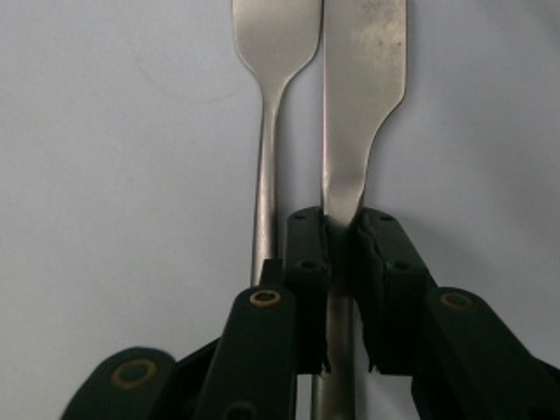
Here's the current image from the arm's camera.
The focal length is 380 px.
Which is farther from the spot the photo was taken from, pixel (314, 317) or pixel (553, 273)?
Probably pixel (553, 273).
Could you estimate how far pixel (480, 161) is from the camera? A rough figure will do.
Pixel (480, 161) sits about 98 mm away.
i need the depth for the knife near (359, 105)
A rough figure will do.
Around 81 mm.
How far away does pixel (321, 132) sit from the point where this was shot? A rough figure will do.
Estimated at 84 mm.
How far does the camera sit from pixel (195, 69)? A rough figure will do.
Estimated at 103 mm.
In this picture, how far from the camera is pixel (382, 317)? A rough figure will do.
Close to 69 mm.
